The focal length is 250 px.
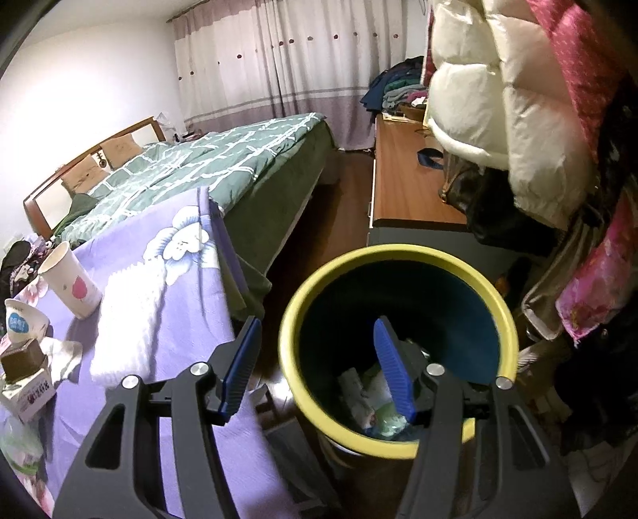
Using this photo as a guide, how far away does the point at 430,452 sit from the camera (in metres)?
0.041

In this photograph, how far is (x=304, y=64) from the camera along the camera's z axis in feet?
6.870

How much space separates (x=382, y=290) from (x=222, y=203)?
62.6 cm

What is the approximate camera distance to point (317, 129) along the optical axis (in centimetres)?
164.6

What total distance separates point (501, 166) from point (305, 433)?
0.871 metres

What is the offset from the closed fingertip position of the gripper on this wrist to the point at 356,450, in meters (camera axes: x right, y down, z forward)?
(0.027, 0.097, 0.004)

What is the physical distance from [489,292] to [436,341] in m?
0.128

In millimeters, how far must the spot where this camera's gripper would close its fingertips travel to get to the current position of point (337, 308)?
173

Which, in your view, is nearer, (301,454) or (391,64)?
(301,454)

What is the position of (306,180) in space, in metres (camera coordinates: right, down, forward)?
(-0.063, -0.476, 1.399)

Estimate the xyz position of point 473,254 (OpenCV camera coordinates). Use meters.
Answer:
(0.382, -0.015, 0.510)

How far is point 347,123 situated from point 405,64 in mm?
975

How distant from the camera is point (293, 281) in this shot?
130.5 centimetres

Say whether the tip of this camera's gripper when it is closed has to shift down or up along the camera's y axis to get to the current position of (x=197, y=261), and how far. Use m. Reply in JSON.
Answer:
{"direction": "up", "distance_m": 0.036}

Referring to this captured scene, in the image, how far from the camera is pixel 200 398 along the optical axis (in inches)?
2.37

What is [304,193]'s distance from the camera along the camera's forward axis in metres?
1.365

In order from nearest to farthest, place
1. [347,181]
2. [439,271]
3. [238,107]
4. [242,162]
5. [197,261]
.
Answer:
[197,261] → [439,271] → [242,162] → [347,181] → [238,107]

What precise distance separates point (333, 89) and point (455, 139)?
103.53 inches

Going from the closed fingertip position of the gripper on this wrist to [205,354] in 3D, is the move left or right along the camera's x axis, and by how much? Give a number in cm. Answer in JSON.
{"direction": "left", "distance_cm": 8.3}

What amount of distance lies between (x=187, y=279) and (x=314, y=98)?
2.819 m

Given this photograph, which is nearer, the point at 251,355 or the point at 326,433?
the point at 251,355

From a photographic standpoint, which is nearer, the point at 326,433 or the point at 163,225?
the point at 326,433

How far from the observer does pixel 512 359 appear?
0.156 meters

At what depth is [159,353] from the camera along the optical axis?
159 millimetres

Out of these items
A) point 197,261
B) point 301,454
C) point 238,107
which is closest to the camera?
point 197,261

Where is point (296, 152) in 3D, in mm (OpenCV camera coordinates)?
(-113, -603, 1272)

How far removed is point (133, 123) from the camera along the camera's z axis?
192.7 cm
